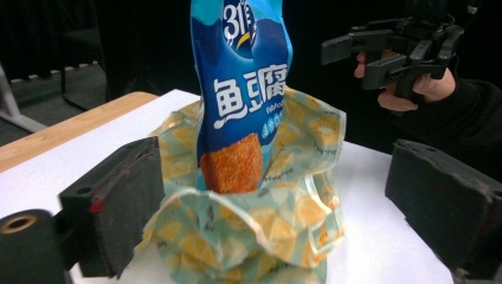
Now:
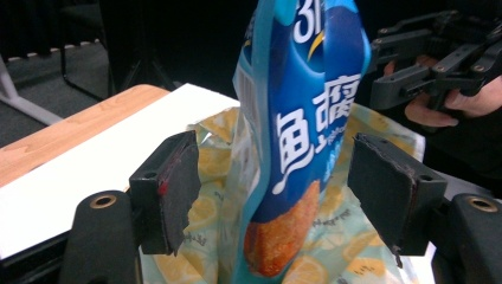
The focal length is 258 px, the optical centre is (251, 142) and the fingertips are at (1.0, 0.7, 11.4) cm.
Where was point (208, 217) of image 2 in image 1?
[185, 171]
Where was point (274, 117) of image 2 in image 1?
[210, 80]
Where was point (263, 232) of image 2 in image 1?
[213, 161]
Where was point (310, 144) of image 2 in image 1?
[244, 104]
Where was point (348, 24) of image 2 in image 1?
[274, 31]
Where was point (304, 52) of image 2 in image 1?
[233, 45]
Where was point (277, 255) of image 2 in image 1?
[229, 187]
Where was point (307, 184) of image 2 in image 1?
[245, 132]
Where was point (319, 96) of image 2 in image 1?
[248, 73]
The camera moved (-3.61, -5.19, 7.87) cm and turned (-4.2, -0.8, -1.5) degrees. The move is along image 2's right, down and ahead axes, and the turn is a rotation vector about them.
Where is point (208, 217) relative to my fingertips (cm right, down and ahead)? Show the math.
Match in image 1: (185, 171)
Lens distortion: small
Without the rotation = (185, 171) rotated by (4.2, 0.8, 1.5) degrees = (189, 150)
Parallax in y = 150 − 217 = -67 px
Pixels from centre = 150 − 142 = 8 px
Depth = (focal length × move down − pixels from centre × move ahead) ÷ parallax = (258 × (-5.19) − 8 × 7.87) ÷ (-67) = (-1339.02 − 62.96) ÷ (-67) = -1401.98 ÷ (-67) = 20.9 cm
Right of the camera = (x − centre x) × depth ÷ focal length = (208 − 251) × 20.9 ÷ 258 = -3.5 cm
Down from the camera = (y − centre y) × depth ÷ focal length = (217 − 142) × 20.9 ÷ 258 = 6.1 cm
From the fingertips = (right, down, depth) − fingertips = (-3.5, 6.1, 20.9) − (1.0, 0.7, 11.4) = (-4.5, 5.4, 9.5) cm
Would the fingertips close on that exact spot? no
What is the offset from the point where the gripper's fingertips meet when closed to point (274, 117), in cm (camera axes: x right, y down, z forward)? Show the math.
Match in image 1: (210, 80)
Lens distortion: small
Without the rotation = (210, 80) rotated by (4.2, 0.8, 1.5) degrees = (215, 59)
Parallax in x = 215 − 274 = -59 px
Pixels from centre = 215 − 251 = -36 px
Depth = (focal length × move right − pixels from centre × move ahead) ÷ parallax = (258 × (-3.61) − (-36) × 7.87) ÷ (-59) = (-931.38 − (-283.32)) ÷ (-59) = -648.06 ÷ (-59) = 11.0 cm
Right of the camera = (x − centre x) × depth ÷ focal length = (274 − 251) × 11.0 ÷ 258 = 1.0 cm
Down from the camera = (y − centre y) × depth ÷ focal length = (117 − 142) × 11.0 ÷ 258 = -1.1 cm
From the fingertips = (right, down, depth) − fingertips = (1.0, -1.1, 11.0) − (1.0, 0.7, 11.4) = (0.0, -1.8, -0.4) cm
Would the fingertips close on that exact spot? no
